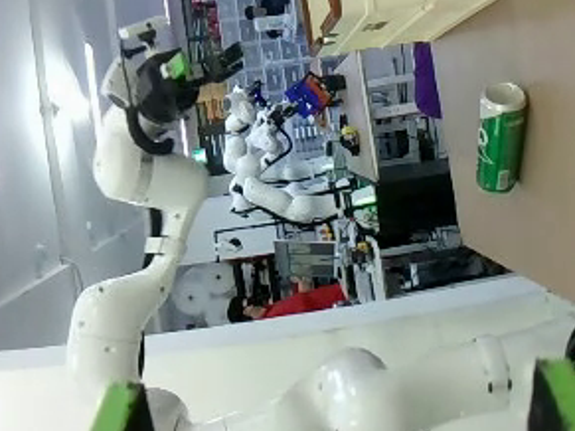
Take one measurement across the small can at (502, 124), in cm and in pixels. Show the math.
True size: about 13.3 cm
Opposite edges: (499, 193), (504, 84)
Size in pixels = sqrt((504 - 499)^2 + (193 - 84)^2) = 109 px
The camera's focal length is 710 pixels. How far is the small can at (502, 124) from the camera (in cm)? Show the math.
Depth = focal length * true size / size in pixels = 710 * 13.3 / 109 = 86.6 cm
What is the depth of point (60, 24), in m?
4.042
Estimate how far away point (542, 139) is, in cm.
75.2
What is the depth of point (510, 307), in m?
1.776
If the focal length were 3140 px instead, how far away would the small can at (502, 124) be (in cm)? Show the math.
Depth = focal length * true size / size in pixels = 3140 * 13.3 / 109 = 383.1 cm
